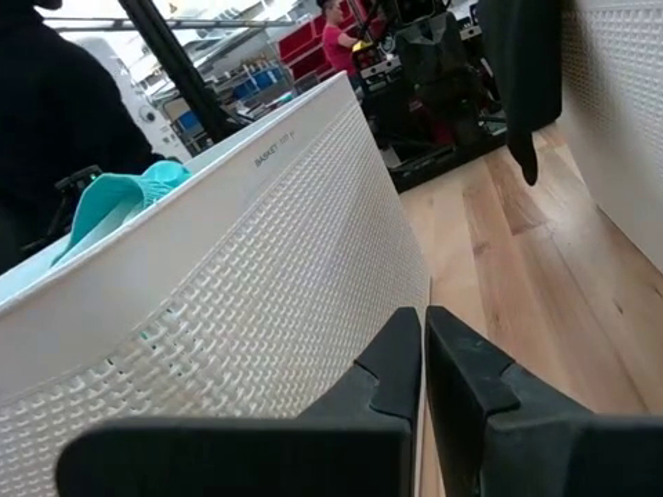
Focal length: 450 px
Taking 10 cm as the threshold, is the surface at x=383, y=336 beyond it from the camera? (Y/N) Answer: N.
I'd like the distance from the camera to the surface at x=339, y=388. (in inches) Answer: 2.5 in.
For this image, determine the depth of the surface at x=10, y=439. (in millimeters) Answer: 152 mm.
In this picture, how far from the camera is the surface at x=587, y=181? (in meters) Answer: 0.370 m.
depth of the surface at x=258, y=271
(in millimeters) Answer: 187 mm.
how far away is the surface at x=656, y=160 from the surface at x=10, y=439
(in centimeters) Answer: 28.7 cm.
